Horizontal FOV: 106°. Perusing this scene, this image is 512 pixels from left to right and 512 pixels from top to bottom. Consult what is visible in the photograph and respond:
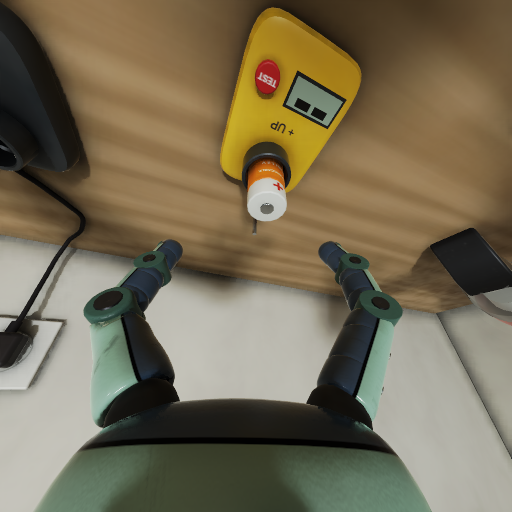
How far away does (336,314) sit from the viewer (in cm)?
50.7

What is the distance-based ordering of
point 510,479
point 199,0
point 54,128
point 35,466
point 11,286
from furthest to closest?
point 510,479 → point 11,286 → point 35,466 → point 54,128 → point 199,0

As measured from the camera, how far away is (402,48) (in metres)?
0.14

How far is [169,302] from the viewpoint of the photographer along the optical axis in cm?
36.6

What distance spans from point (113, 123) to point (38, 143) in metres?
0.07

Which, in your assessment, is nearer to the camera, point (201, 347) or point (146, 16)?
point (146, 16)

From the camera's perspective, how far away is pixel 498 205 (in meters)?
0.26

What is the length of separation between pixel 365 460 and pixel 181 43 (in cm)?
22.3

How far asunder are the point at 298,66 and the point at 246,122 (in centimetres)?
5.0

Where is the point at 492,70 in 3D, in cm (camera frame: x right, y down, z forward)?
(18.5, -14.5, 14.9)

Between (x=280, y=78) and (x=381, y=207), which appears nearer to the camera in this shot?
(x=280, y=78)

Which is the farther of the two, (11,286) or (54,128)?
(11,286)

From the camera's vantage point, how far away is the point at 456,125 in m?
0.18

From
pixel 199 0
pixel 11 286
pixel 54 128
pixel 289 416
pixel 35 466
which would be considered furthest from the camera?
pixel 11 286

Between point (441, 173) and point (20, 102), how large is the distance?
1.329 feet

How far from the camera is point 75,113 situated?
0.17 meters

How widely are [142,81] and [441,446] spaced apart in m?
0.81

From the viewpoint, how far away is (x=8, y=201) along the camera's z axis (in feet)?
0.85

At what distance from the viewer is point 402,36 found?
0.13 meters

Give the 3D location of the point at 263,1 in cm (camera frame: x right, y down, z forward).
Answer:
(0.5, -16.3, 12.2)

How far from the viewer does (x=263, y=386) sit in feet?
1.16

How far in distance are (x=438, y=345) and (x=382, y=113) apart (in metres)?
0.75

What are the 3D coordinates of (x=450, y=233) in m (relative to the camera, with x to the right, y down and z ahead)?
(0.318, -0.037, 0.311)
